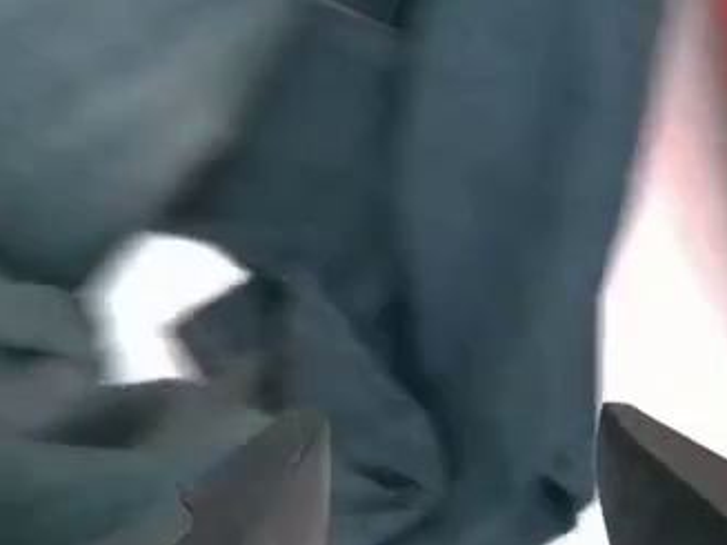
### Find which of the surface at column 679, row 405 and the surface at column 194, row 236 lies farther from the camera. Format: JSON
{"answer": "surface at column 679, row 405"}

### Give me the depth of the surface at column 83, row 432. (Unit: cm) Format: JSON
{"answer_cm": 26.1}

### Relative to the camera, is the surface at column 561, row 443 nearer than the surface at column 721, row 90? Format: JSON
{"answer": true}

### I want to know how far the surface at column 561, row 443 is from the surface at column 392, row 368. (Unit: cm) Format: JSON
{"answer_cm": 7.7}

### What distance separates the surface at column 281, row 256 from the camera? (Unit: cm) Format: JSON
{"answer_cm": 31.8}

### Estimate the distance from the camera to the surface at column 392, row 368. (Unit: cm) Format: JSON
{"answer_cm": 30.7}

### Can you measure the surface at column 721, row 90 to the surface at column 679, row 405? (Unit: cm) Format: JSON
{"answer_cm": 17.9}

